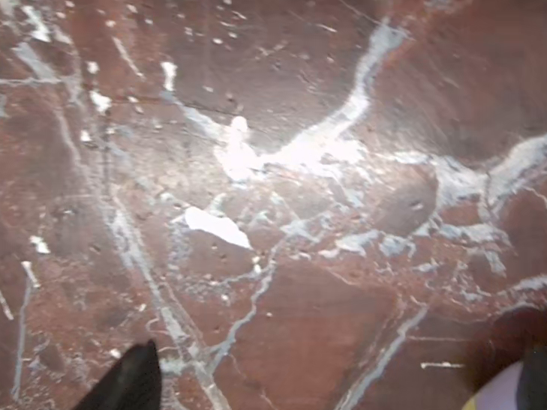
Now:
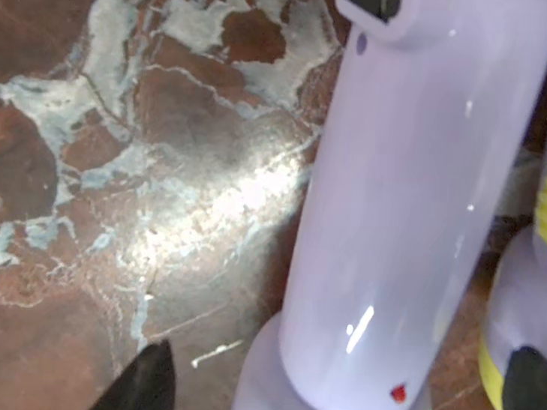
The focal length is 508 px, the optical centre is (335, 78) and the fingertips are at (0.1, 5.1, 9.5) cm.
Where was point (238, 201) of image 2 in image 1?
[522, 283]
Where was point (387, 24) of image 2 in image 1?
out of view
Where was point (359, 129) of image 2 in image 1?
out of view
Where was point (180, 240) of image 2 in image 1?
[472, 289]
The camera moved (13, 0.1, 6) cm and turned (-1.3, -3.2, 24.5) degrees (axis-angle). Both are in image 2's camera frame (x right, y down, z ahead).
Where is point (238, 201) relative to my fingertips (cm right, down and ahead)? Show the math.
Same point in image 1: (522, 283)
Lens distortion: small
Without the rotation = (522, 283) rotated by (1.3, 3.2, -24.5) degrees = (621, 172)
Disparity in x = 621 - 238 = 383 px
Pixels from centre = 621 - 335 = 286 px
Depth = (focal length × move right - pixels from centre × move ahead) / disparity = (508 × 13 - 286 × 6) / 383 = (6604 - 1716) / 383 = 4888 / 383 = 12.8 cm
Right of the camera ≈ -2.4 cm
Down from the camera ≈ 2.9 cm
Offset = (right, down, depth) - fingertips = (-2.4, 2.9, 12.8) - (0.1, 5.1, 9.5) = (-2.5, -2.2, 3.3) cm
Is that point where the fingertips would close? no
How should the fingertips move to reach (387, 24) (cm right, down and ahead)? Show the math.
Same point in image 1: out of view, so can't triangulate
Depth by eye ≈ 8.1 cm
Right of the camera = (x - centre x) × depth / focal length = (387 - 335) × 8.1 / 508 = 0.8 cm
Down from the camera = (y - centre y) × depth / focal length = (24 - 78) × 8.1 / 508 = -0.9 cm
Offset = (right, down, depth) - fingertips = (0.8, -0.9, 8.1) - (0.1, 5.1, 9.5) = (0.7, -6.0, -1.4) cm
Is that point where the fingertips would close? no
